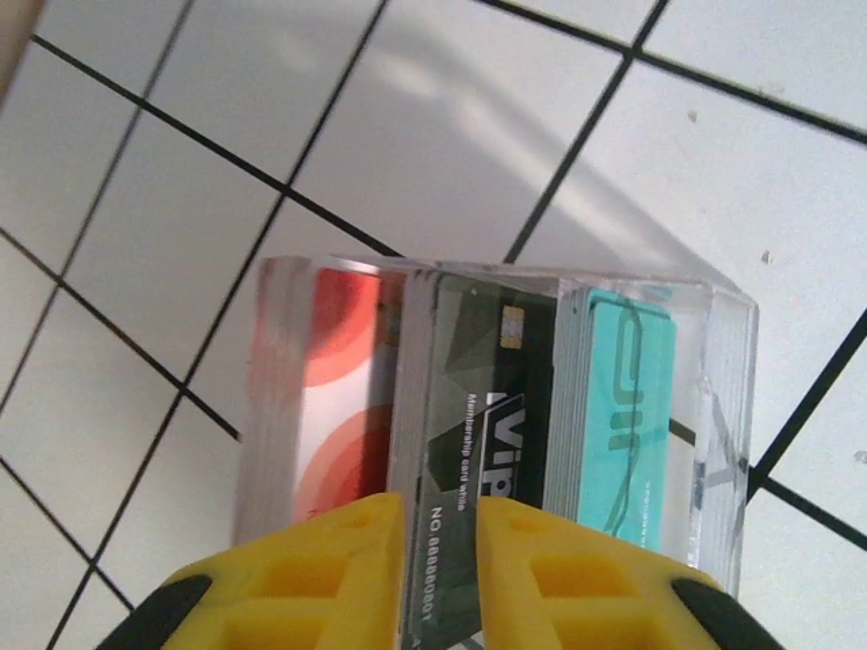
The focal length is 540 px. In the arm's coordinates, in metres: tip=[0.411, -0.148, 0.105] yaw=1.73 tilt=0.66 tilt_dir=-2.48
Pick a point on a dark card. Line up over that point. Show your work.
Dark card: at (481, 448)
Going straight down, the gripper lands at: (505, 478)
Error right in the picture ~ -0.005 m
Error up in the picture ~ 0.008 m
Picture right, in the arm's axes = (cos(yaw), sin(yaw)) = (cos(1.73), sin(1.73)) = (-0.159, 0.987)
Picture up, in the arm's axes = (-sin(yaw), cos(yaw)) = (-0.987, -0.159)
Move = error right * picture right + error up * picture up = -0.005 * (-0.159, 0.987) + 0.008 * (-0.987, -0.159) = (-0.007, -0.006) m
Target = tip + move = (0.411, -0.148) + (-0.007, -0.006) = (0.404, -0.154) m
Distance to move = sqrt((-0.007)**2 + (-0.006)**2) = 0.009 m
Lined up before moving (within 0.02 m)? 0.009 < 0.02, so yes
